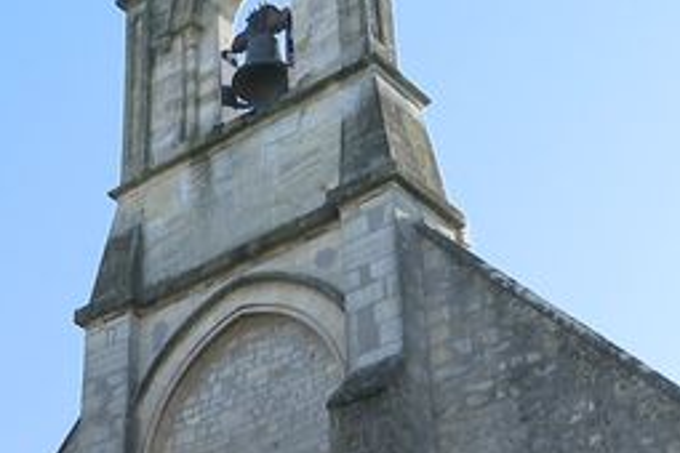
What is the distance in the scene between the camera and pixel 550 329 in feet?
47.1

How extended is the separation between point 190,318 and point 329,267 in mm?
1726

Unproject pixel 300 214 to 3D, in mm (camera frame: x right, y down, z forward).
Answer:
(-390, -117, 16600)

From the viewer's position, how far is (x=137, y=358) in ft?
56.9

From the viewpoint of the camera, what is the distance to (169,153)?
1847 cm

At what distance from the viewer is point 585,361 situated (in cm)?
1401

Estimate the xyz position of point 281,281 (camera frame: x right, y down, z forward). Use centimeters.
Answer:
(-56, 53, 1639)

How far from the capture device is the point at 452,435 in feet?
48.0

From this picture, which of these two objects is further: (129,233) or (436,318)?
(129,233)

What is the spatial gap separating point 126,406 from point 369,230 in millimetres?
3228

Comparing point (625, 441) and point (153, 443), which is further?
point (153, 443)

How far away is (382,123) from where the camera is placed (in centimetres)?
1638

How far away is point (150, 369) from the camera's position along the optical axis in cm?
1711

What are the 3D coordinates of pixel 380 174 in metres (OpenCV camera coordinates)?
(0.37, -0.48, 15.86)

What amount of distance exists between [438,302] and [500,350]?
874mm

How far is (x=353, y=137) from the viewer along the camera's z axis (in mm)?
16509

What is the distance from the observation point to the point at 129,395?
17045mm

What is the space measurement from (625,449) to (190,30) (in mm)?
8135

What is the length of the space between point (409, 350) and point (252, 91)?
459 cm

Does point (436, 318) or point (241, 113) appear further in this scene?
point (241, 113)

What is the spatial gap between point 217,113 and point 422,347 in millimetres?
4694
